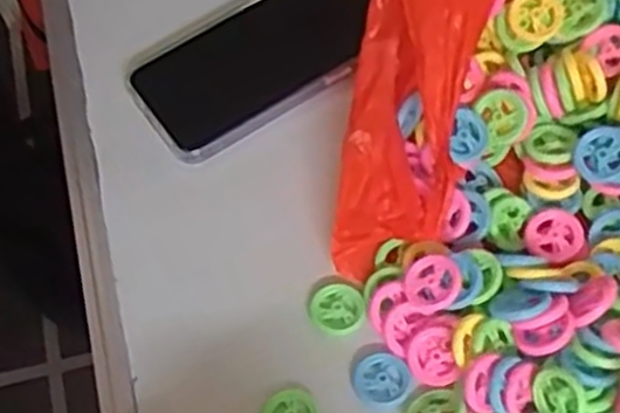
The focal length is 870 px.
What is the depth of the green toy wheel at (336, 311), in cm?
46.0
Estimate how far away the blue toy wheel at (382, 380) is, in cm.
44.2
